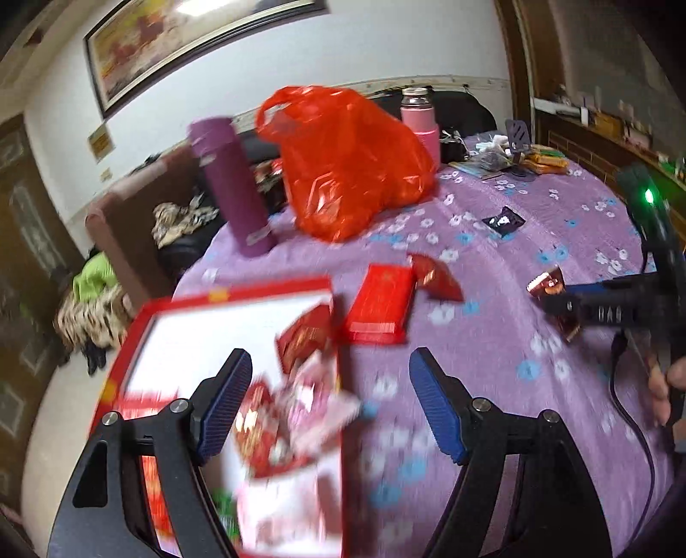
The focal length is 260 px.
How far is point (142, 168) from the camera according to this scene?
111.0 cm

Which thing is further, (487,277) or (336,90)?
(336,90)

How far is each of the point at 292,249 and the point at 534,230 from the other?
358mm

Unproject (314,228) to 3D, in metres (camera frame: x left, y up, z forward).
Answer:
(0.023, 0.076, 0.378)

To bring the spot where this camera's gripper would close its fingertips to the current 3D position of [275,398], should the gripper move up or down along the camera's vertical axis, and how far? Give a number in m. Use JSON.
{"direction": "down", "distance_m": 0.052}

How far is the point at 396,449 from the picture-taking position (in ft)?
0.515

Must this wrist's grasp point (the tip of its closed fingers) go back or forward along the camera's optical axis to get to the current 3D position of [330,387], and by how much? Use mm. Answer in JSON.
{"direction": "forward", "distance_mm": 47}

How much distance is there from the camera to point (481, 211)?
1.157 feet

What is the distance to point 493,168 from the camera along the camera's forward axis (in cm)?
45.1

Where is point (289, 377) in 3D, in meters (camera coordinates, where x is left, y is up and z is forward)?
(0.034, -0.080, 0.210)

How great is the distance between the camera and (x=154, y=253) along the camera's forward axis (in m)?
1.168

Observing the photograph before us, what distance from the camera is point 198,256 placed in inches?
46.26

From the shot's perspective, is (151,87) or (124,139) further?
(124,139)

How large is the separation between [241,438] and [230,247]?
0.334 meters

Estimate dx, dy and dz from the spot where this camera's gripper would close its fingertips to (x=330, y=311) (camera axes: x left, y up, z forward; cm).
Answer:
(0.0, 0.8, 10.2)

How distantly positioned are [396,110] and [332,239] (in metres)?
1.387

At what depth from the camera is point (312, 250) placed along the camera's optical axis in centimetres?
37.2

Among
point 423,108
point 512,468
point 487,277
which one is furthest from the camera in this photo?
point 423,108

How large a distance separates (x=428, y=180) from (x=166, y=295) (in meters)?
1.395

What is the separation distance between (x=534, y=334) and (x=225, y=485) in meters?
0.297

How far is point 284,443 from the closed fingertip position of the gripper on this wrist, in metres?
0.084

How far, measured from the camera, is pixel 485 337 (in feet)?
0.683

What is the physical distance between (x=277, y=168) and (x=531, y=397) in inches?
23.48

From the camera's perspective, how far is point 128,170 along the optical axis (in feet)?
5.358

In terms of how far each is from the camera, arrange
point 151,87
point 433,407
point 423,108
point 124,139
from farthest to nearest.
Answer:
point 124,139 > point 151,87 > point 423,108 > point 433,407

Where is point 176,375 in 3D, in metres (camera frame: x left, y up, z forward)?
(0.166, -0.102, 0.237)

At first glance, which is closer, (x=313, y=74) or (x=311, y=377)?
(x=311, y=377)
